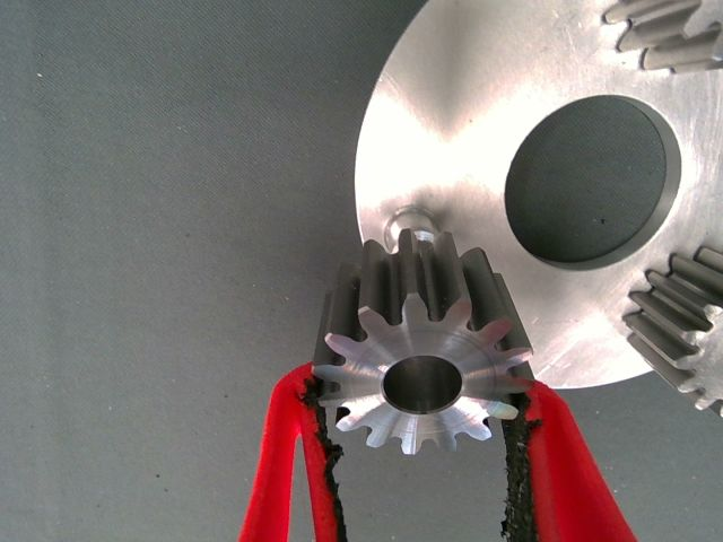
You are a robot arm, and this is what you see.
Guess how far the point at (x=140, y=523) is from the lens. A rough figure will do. 18 cm
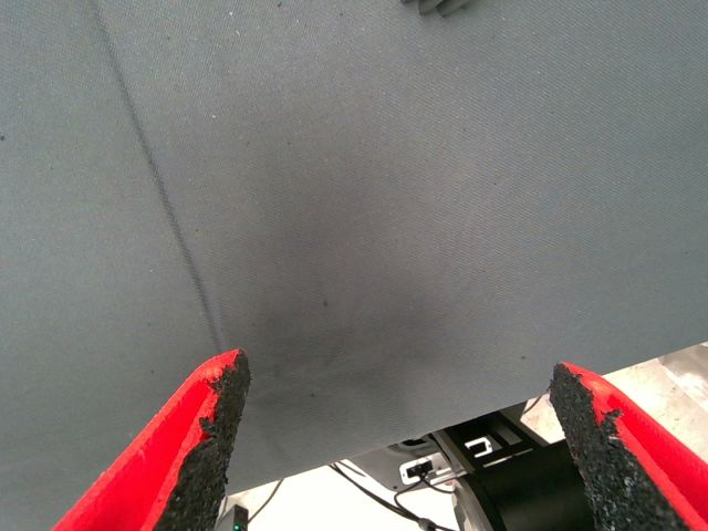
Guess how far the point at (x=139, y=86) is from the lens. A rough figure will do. 15 cm
